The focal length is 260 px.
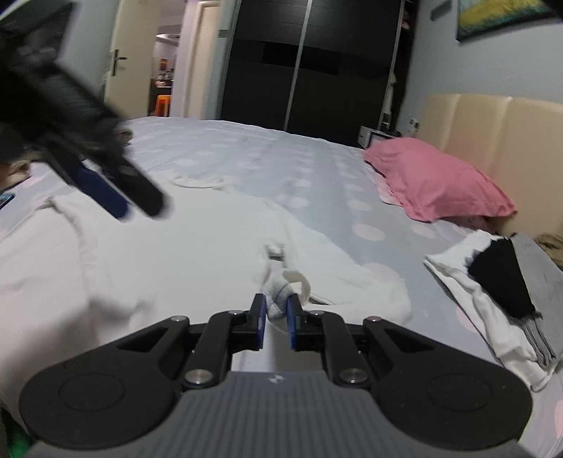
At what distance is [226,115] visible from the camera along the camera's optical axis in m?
2.507

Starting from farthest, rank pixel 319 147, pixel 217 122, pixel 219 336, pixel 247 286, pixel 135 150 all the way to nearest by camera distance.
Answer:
pixel 217 122
pixel 319 147
pixel 135 150
pixel 247 286
pixel 219 336

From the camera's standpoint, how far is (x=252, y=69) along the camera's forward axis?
2.260m

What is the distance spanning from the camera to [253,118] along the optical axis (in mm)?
2488

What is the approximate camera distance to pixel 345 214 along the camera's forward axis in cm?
57.4

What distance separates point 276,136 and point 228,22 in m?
1.833

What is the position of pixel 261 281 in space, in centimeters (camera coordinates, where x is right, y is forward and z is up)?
(-1.9, 31.9, -5.7)

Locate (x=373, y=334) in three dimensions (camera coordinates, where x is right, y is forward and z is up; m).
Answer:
(0.031, 0.076, -0.032)

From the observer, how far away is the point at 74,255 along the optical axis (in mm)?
278

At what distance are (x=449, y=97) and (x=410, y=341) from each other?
1.611 metres

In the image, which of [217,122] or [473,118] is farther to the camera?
[217,122]

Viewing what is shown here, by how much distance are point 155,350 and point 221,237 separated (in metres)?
0.330

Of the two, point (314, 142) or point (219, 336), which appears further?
point (314, 142)

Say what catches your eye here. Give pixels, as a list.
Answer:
- bed (282, 159)

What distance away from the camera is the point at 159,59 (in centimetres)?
335.3

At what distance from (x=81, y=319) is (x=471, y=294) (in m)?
0.524

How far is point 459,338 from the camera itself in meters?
0.273

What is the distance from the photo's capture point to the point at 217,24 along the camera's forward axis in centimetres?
202.4
